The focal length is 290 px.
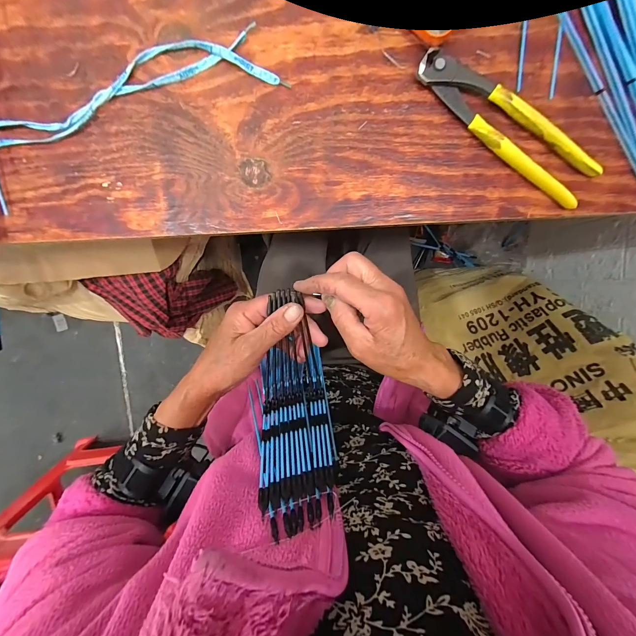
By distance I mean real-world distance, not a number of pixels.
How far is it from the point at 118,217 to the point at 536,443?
470 millimetres

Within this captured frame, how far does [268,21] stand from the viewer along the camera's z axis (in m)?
0.283

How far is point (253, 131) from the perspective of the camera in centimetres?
29.3

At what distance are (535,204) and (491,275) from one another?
2.099 feet

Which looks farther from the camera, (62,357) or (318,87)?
(62,357)

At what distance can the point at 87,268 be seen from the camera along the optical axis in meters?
0.514

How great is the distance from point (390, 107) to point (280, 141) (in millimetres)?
115

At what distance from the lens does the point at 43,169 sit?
0.301m

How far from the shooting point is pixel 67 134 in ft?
0.969

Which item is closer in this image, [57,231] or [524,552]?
[524,552]

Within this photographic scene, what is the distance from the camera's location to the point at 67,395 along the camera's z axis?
1.218m

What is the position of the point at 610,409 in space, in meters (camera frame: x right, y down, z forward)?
(0.556, 0.175, 0.551)

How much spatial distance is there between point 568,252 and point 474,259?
0.862 ft

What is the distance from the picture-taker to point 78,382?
119.9 cm

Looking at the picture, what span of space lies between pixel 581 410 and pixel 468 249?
2.023ft

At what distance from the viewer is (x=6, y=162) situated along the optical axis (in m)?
0.300

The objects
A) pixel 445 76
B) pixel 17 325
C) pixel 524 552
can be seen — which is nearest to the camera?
pixel 524 552

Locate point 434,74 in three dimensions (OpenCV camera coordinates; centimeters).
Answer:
(11.0, -22.9, 27.4)

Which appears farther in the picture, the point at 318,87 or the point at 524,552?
the point at 318,87

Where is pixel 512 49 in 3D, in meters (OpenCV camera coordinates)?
(0.191, -0.262, 0.285)

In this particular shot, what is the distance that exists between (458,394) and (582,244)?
32.25 inches

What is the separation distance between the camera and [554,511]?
0.234 metres

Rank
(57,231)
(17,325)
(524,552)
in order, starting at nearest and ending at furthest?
(524,552) → (57,231) → (17,325)
